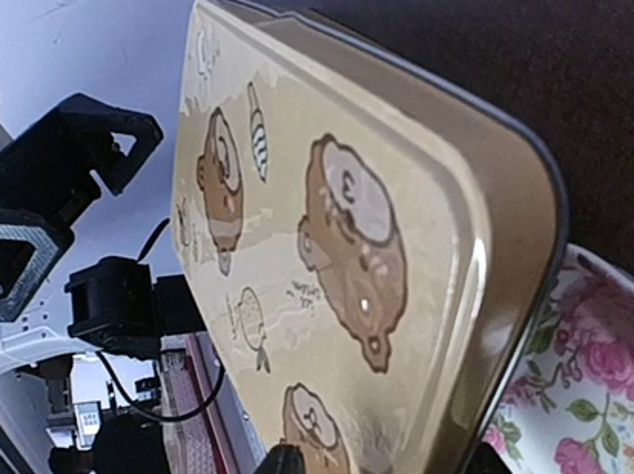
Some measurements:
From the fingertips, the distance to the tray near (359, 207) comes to 0.05 meters.
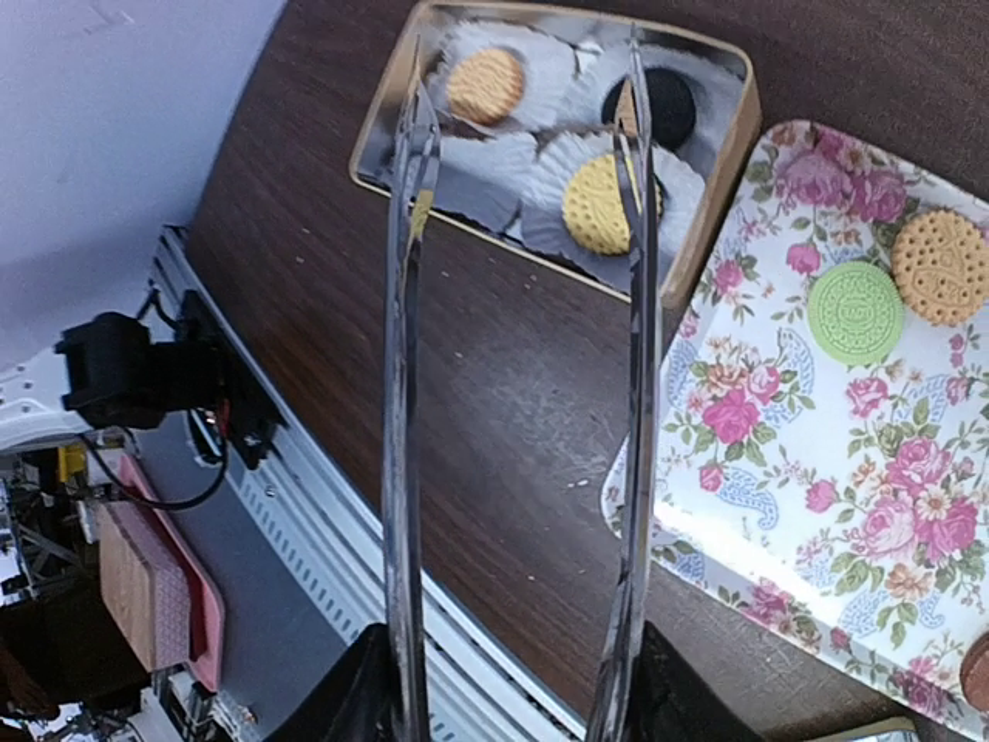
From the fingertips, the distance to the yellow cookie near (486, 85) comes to 0.28 meters.
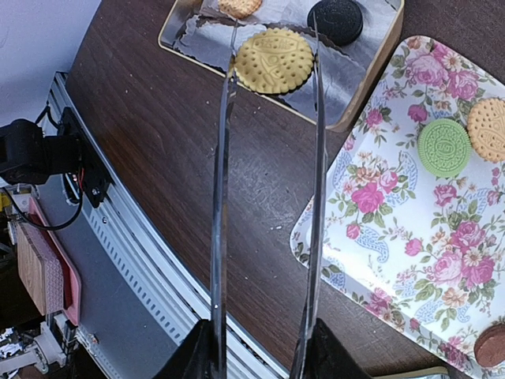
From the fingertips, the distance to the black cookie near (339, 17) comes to 0.22 meters.
